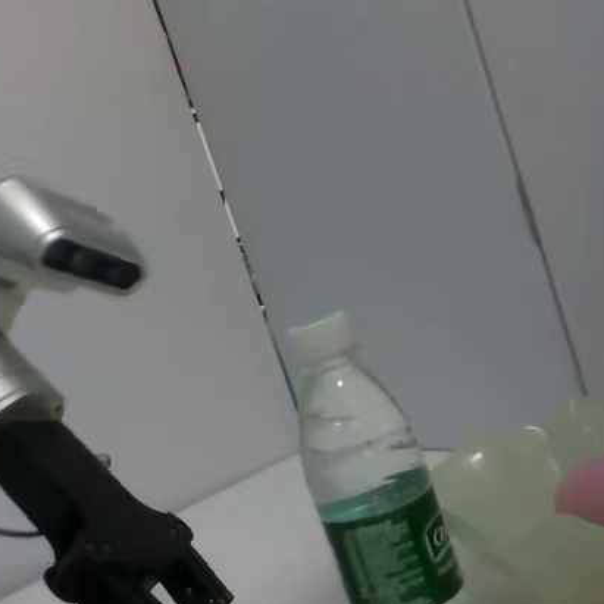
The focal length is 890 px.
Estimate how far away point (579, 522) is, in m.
0.406
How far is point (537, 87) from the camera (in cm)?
58.5
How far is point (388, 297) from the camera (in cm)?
78.7
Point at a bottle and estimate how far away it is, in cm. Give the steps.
Location: (368, 478)
Endpoints: (319, 512), (428, 475)
Size in the image = √((428 − 319)² + (512 − 475)²) = 115 px
True size ≈ 5.7 cm
Depth = focal length × true size ÷ size in the image = 890 × 5.7 ÷ 115 = 44.1 cm
